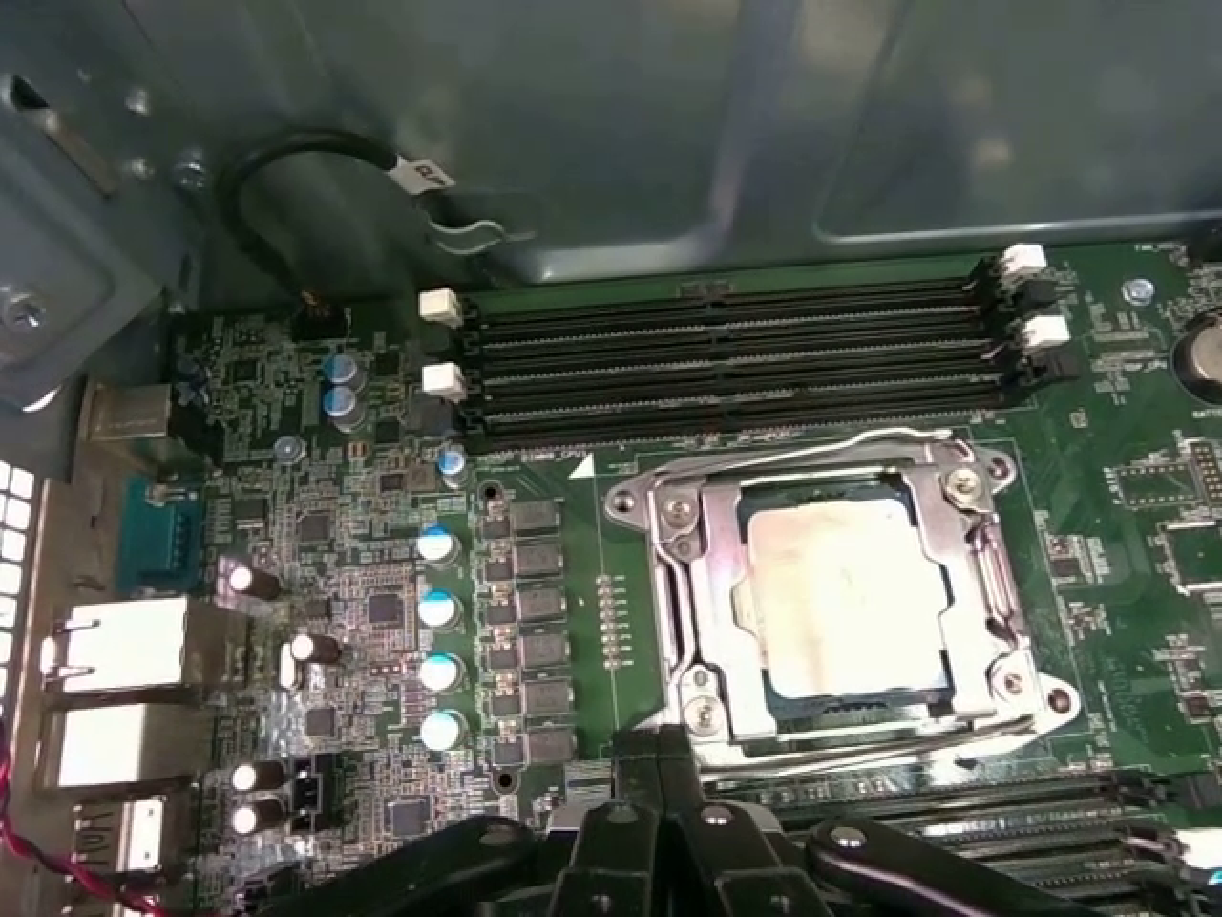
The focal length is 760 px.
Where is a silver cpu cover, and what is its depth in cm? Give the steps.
Pixel: (842, 629)
Edge pixels: (660, 632), (1013, 581)
Apparent span = √((1013 − 660)² + (632 − 581)²) = 357 px
Actual span ≈ 8.3 cm
Depth = focal length × actual span ÷ apparent span = 760 × 8.3 ÷ 357 = 17.7 cm
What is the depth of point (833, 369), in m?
0.19
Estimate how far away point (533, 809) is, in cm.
16.4
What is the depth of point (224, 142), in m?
0.15
